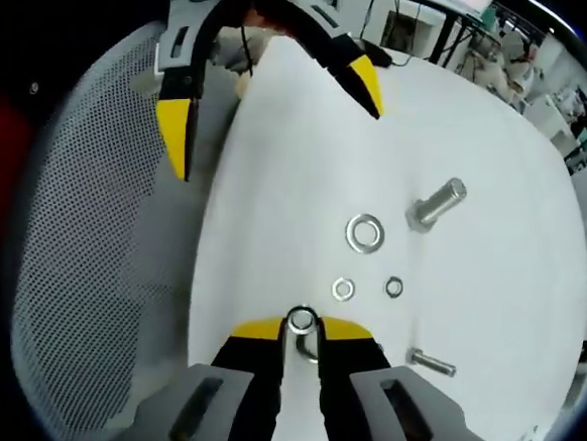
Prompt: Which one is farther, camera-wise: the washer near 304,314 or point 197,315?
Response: Point 197,315.

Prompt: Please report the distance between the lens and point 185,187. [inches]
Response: 7.3 inches.

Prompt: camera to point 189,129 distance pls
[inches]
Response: 4.0 inches.

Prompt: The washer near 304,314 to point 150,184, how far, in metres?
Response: 0.159 metres.

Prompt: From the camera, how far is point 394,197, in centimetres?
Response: 19.3 centimetres.

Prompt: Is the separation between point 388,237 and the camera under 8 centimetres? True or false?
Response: False.

